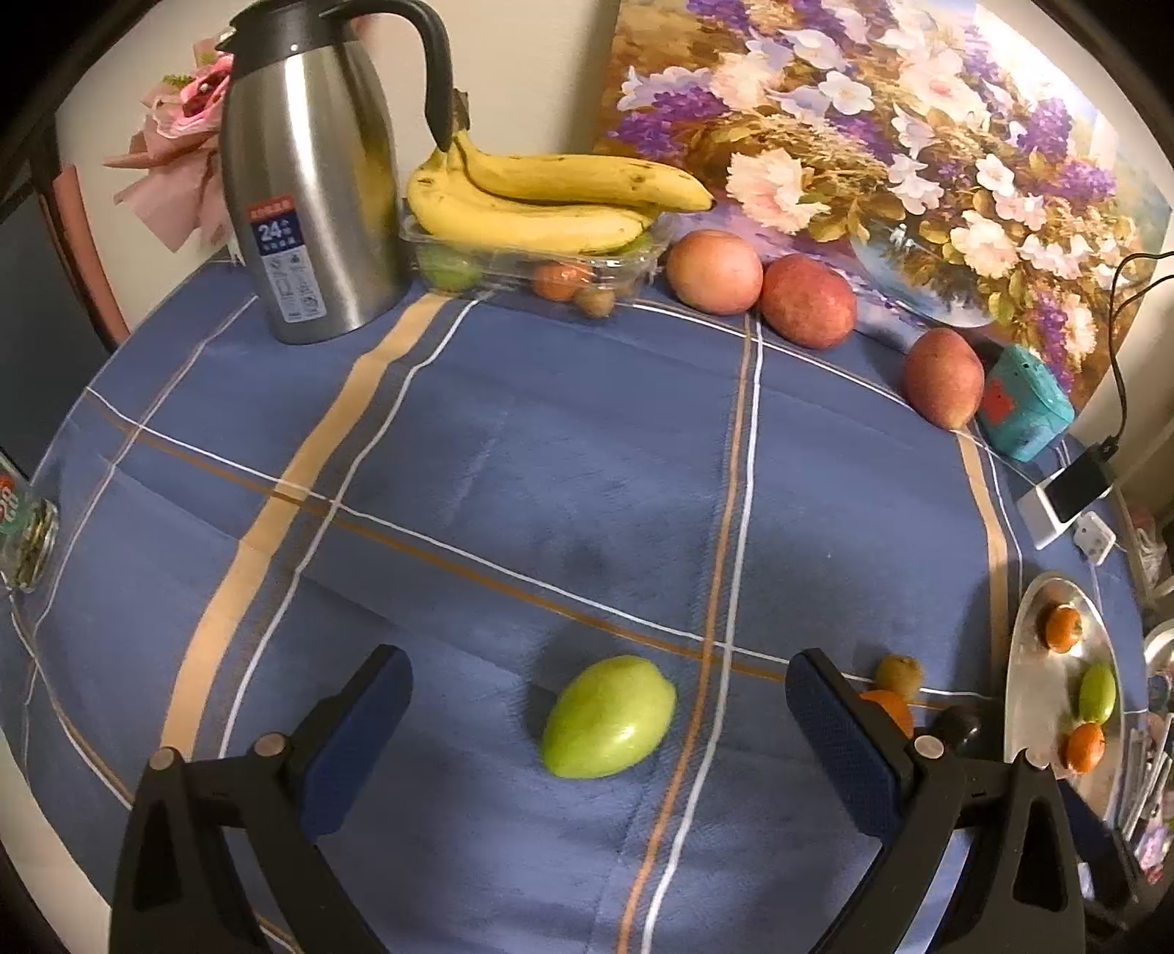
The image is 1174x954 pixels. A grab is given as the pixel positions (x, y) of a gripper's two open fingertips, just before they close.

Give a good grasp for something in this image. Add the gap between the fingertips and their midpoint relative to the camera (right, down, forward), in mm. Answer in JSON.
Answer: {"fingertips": [[547, 670], [656, 776]], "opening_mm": 60, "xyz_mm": [3, 80, 161]}

